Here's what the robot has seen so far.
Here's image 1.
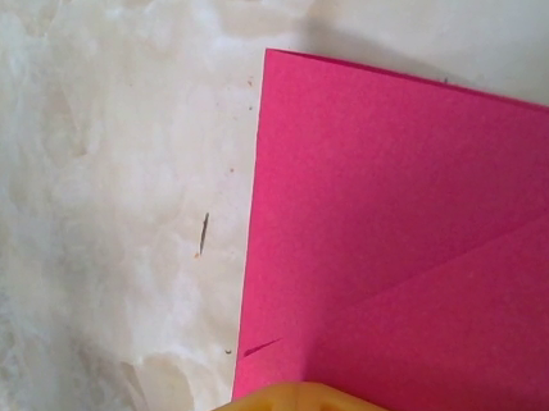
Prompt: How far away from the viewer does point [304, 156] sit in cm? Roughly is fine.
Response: 8 cm

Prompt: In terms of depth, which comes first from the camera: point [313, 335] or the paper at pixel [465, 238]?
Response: The paper at pixel [465, 238]

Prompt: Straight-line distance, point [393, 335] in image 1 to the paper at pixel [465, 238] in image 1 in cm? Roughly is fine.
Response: 2 cm

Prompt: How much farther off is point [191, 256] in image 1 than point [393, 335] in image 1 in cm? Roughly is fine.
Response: 4 cm

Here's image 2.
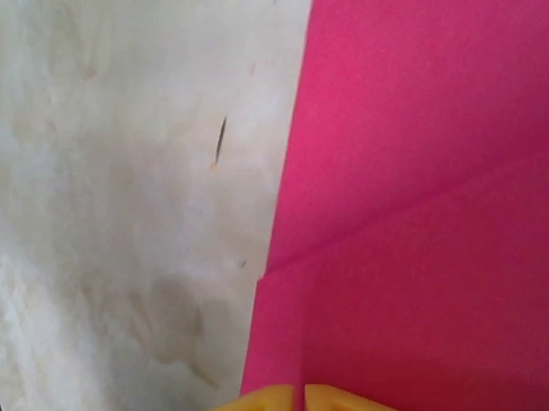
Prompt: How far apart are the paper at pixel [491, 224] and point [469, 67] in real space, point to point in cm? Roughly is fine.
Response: 2 cm

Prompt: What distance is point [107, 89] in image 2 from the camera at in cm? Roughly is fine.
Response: 14 cm

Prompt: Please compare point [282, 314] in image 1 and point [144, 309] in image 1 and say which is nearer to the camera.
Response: Point [282, 314] in image 1

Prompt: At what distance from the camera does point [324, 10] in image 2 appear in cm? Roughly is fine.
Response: 8 cm

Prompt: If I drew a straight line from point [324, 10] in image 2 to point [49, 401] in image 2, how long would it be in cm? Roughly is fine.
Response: 22 cm

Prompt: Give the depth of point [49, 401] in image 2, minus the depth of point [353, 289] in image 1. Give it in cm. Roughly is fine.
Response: 15 cm

